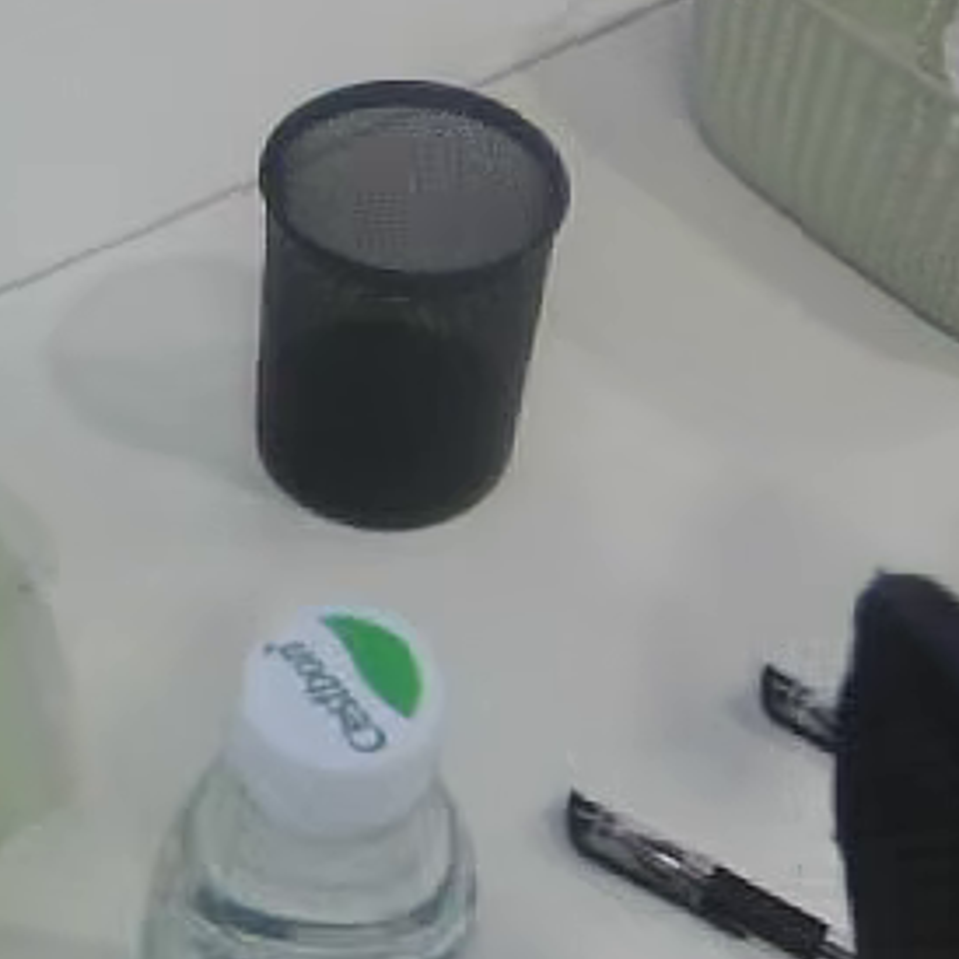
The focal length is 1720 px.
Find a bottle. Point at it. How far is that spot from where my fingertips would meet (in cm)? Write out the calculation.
Where the fingertips would meet: pixel (390, 703), depth ≈ 12.0 cm
Bottle: pixel (309, 883), depth ≈ 26.4 cm
Ahead = object depth - fingertip depth = 26.4 - 12.0 = 14.4 cm
Right of the fingertips ≈ -1.0 cm
Down from the fingertips ≈ 6.5 cm
Distance = √(ahead² + right² + down²) = √(14.4² + (-1.0)² + 6.5²) = 15.8 cm
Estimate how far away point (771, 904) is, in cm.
41.3
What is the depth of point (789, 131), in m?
0.59
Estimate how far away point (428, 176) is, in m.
0.49
